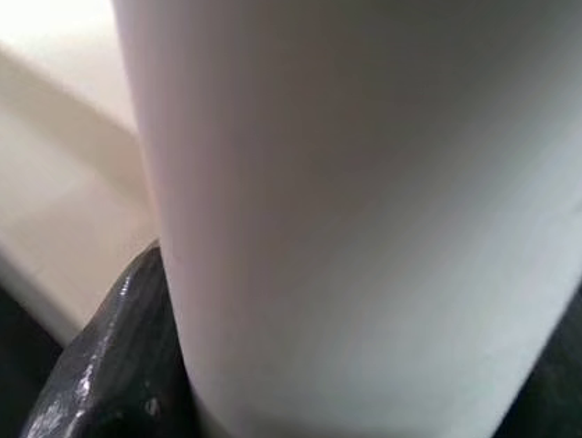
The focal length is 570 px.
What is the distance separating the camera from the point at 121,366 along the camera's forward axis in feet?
0.20

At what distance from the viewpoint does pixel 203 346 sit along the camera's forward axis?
0.06m

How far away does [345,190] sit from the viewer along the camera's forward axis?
50 millimetres

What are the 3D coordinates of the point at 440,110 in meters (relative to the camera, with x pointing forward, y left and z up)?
(0.045, -0.012, 0.009)

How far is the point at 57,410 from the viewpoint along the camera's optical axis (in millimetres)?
59

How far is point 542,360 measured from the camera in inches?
2.41

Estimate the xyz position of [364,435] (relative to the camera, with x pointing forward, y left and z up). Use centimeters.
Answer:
(5.7, -0.7, -2.1)

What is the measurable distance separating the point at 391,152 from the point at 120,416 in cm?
3.7

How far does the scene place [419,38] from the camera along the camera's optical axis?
1.63 inches

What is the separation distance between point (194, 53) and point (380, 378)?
34 millimetres

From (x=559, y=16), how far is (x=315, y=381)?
37mm

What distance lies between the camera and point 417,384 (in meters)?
0.05

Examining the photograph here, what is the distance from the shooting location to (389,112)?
4.5cm

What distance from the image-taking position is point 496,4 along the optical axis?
1.58 inches

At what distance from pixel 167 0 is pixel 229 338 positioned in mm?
32

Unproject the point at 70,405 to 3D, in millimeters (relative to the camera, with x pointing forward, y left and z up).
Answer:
(58, 23, -19)

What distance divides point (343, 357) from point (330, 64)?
26mm

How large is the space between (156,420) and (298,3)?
4.3 cm
